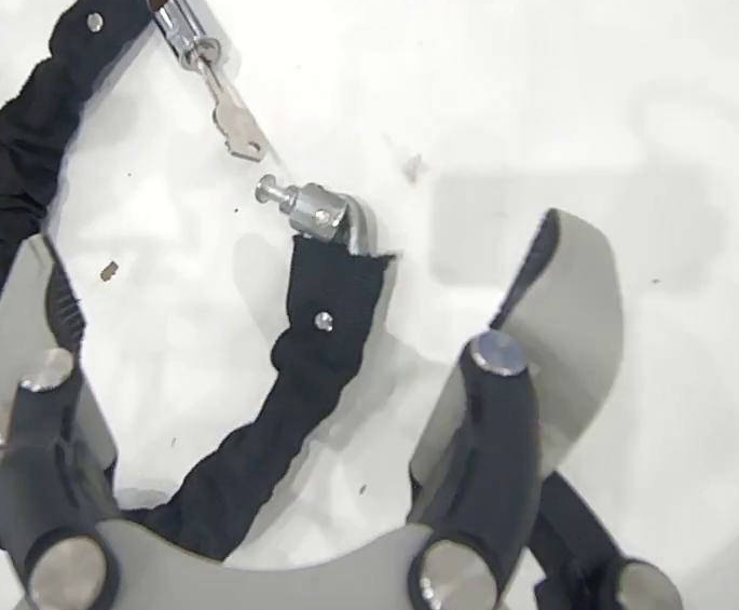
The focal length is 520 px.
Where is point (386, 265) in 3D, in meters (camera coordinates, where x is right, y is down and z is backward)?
(0.004, -0.012, -0.154)

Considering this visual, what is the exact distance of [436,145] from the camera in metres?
0.15

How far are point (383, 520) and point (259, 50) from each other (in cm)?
16.3

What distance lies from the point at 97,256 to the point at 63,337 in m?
0.12

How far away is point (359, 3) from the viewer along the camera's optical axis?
0.517 feet

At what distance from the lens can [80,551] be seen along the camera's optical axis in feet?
0.19

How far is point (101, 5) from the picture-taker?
0.566 ft

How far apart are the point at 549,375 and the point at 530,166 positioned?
3.34 inches

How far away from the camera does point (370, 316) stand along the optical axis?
156 mm

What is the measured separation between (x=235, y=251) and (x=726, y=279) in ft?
0.47

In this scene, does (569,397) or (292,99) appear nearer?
(569,397)

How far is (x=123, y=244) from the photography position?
196 mm

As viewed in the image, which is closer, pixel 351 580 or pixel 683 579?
pixel 351 580

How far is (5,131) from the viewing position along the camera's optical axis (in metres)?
0.18

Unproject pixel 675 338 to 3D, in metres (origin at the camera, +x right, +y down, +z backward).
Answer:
(0.077, 0.008, -0.142)

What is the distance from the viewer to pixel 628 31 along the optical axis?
0.448ft

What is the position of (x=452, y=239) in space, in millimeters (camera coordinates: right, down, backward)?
(23, -20, -156)

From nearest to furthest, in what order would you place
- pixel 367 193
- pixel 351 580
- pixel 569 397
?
1. pixel 351 580
2. pixel 569 397
3. pixel 367 193

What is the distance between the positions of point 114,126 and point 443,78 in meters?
0.14

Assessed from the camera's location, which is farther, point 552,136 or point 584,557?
point 552,136

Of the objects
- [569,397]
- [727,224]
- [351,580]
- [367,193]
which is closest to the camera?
[351,580]

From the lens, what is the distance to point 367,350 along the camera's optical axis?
6.59 inches
